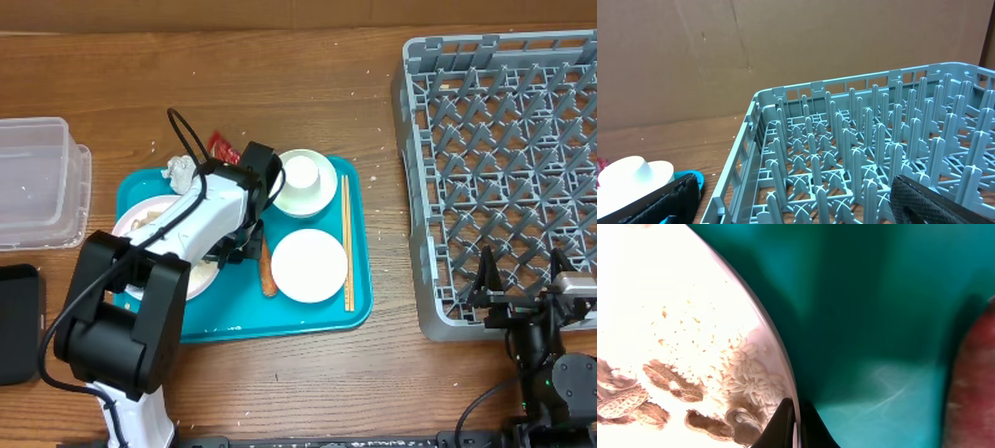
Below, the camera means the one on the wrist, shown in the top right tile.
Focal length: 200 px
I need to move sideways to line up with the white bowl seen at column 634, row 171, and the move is 24.2 centimetres to the left.
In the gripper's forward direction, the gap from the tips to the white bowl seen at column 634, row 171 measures 16.3 centimetres.
